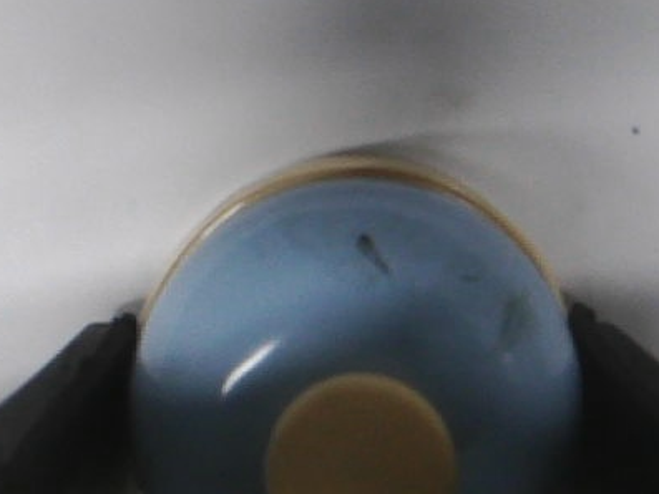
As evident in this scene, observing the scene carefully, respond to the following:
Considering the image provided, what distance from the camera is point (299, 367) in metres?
0.090

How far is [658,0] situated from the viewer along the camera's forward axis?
12.7cm

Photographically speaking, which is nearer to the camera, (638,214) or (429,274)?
(429,274)

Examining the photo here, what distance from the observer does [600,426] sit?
10.0 cm

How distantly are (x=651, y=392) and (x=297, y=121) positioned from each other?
67 mm

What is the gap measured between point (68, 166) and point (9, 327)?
28 mm

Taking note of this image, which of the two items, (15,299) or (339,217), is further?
(15,299)

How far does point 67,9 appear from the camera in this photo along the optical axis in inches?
5.08

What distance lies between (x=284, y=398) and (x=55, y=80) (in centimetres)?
7.1

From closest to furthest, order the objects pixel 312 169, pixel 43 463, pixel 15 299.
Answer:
pixel 43 463, pixel 312 169, pixel 15 299

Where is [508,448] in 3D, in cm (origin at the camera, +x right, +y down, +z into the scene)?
(2.0, 2.2, 9.3)

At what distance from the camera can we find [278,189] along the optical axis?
0.106 m

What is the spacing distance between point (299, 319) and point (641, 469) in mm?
41

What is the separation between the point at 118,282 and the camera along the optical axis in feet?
0.441

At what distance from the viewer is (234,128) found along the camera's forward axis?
0.131m

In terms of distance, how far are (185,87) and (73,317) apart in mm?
42

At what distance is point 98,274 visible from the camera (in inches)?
5.29

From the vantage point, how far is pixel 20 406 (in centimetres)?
9.3

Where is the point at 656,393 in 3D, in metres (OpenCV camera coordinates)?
(0.037, 0.016, 0.092)

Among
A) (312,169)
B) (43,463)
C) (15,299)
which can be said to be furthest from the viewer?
(15,299)

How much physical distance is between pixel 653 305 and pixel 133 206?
3.40 inches

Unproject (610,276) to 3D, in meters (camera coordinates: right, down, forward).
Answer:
(0.046, 0.005, 0.133)

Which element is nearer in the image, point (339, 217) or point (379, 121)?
point (339, 217)
